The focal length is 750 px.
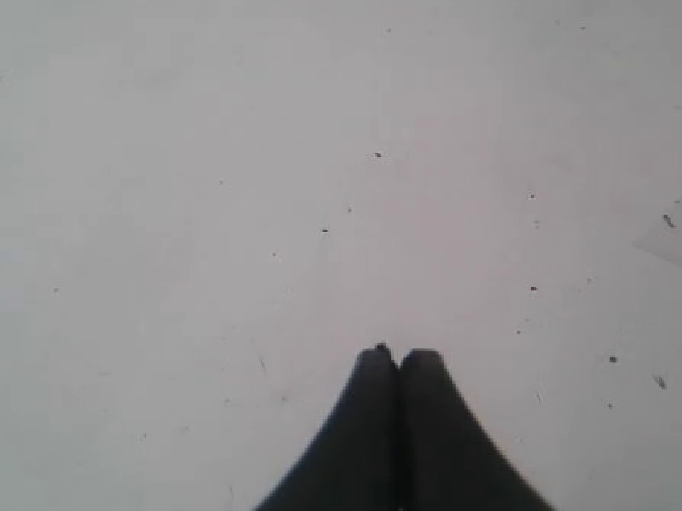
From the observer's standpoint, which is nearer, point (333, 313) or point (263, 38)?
point (333, 313)

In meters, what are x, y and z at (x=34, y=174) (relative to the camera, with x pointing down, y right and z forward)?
(-0.040, -0.150, 0.379)

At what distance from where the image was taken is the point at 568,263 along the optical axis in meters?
0.28

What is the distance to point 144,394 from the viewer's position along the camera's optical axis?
0.28 meters

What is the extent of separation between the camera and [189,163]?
36.2 cm

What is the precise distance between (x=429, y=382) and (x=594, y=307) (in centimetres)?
17.6

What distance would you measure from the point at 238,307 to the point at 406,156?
103mm

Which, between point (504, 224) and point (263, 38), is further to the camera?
point (263, 38)

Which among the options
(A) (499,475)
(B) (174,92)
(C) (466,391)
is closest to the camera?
(A) (499,475)

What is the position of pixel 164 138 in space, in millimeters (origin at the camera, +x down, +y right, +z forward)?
(-59, -89, 381)

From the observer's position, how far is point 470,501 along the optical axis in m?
0.08

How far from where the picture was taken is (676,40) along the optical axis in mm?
360

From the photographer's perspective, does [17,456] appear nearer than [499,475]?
No

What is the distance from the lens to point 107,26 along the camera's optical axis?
1.574 ft

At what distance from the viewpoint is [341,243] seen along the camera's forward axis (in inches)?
12.02

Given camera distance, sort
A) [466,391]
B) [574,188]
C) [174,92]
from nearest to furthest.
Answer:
[466,391]
[574,188]
[174,92]

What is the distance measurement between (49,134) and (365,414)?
0.35 metres

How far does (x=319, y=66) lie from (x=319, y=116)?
4.8cm

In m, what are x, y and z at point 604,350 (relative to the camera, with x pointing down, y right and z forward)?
(0.032, 0.089, 0.250)

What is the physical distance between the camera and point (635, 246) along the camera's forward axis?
277 millimetres

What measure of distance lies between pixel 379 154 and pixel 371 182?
0.02m

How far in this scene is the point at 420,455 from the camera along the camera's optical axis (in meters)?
0.09

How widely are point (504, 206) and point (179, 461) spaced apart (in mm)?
154
